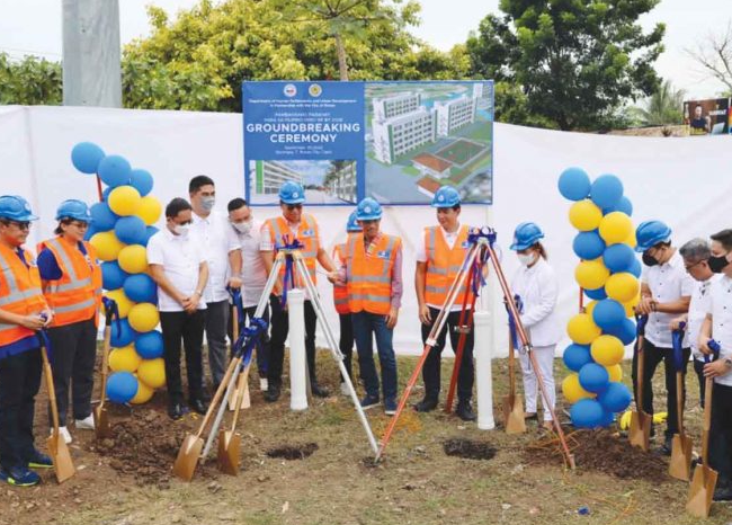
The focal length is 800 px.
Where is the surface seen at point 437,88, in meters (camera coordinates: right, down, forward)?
(0.70, -1.69, 7.78)

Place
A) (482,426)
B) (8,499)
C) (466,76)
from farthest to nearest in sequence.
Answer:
1. (466,76)
2. (482,426)
3. (8,499)

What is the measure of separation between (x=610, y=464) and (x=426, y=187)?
11.7 feet

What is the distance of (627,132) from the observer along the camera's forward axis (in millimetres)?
25433

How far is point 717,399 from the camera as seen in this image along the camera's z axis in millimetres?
4530

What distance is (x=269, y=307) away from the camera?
6.72 m

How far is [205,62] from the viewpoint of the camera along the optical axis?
20.0 m

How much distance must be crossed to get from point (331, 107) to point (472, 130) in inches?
54.7

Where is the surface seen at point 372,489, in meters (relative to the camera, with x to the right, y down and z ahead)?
(0.04, 1.39, 4.91)

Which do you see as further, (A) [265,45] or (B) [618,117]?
(B) [618,117]

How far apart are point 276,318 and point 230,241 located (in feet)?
2.41

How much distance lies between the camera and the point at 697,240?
4622mm

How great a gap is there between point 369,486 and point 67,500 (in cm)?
180

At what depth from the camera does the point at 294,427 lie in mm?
6089

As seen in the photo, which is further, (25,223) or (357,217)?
(357,217)

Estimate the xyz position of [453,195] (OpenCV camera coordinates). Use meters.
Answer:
(0.65, -0.50, 5.92)

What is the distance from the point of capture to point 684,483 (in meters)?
4.92

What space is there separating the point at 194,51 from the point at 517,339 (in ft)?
56.0

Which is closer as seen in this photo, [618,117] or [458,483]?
[458,483]

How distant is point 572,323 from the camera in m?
5.77

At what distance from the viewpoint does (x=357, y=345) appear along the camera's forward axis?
6310mm

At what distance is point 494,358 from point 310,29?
25.5ft

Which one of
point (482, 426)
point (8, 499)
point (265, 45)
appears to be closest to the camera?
point (8, 499)
